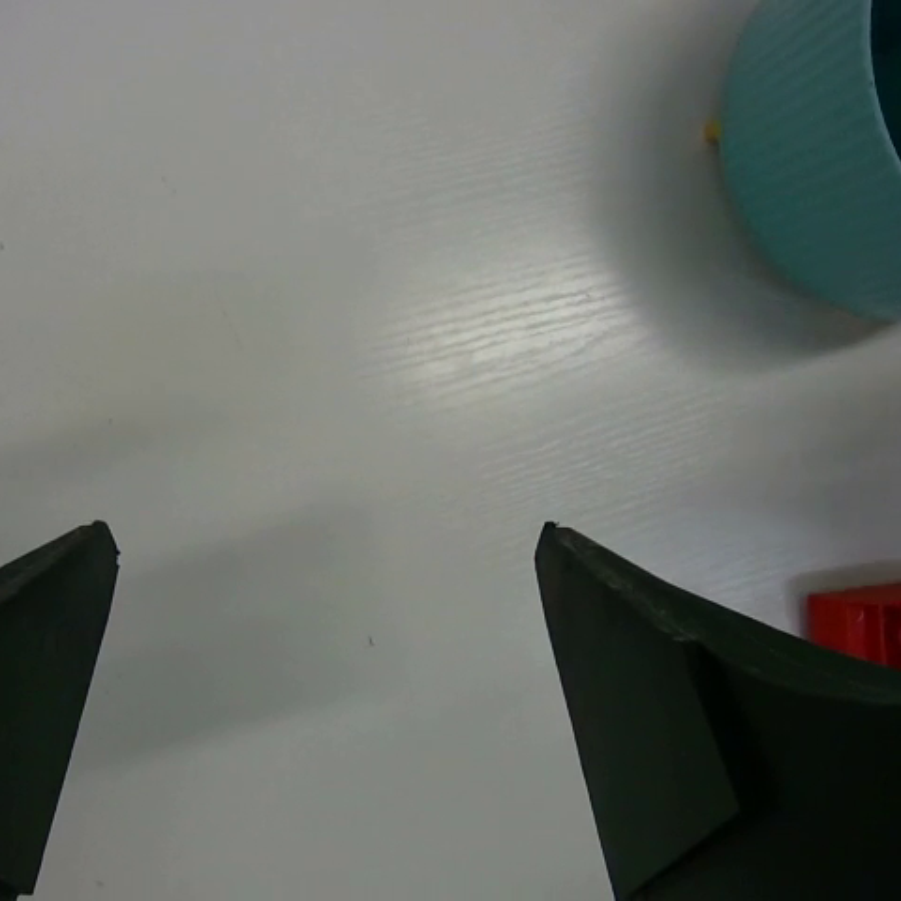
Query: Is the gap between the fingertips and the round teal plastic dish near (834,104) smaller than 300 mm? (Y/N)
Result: Y.
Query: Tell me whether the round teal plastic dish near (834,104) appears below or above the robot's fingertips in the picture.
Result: Above.
